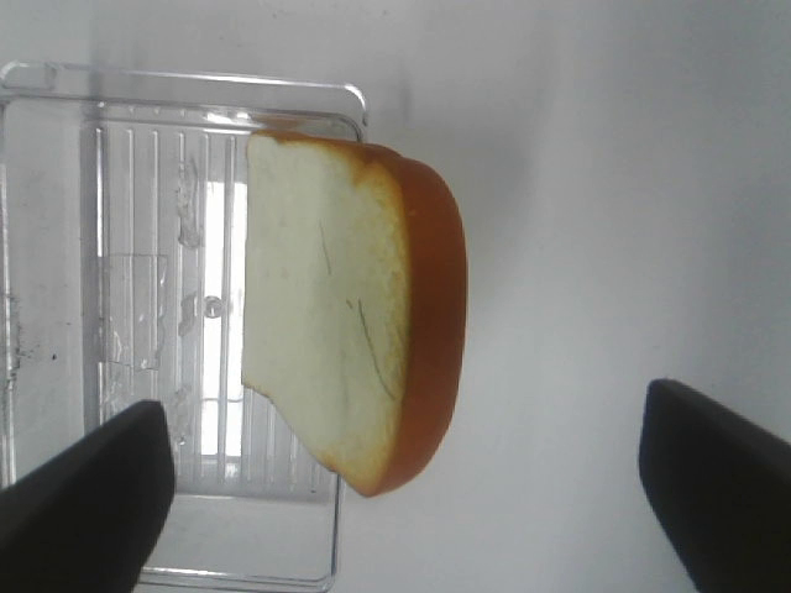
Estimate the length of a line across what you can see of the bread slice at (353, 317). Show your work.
Actual span ~ 9.9 cm
Endpoints: (350, 483), (358, 143)
Apparent span = sqrt((358 - 350)**2 + (483 - 143)**2) = 340 px
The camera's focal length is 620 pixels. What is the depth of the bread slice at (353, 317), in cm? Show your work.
Distance = focal length * actual span / apparent span = 620 * 9.9 / 340 = 18.1 cm
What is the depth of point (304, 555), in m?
0.300
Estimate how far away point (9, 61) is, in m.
0.261
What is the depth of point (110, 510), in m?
0.097
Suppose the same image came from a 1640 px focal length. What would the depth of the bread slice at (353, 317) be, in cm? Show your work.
Distance = focal length * actual span / apparent span = 1640 * 9.9 / 340 = 47.8 cm
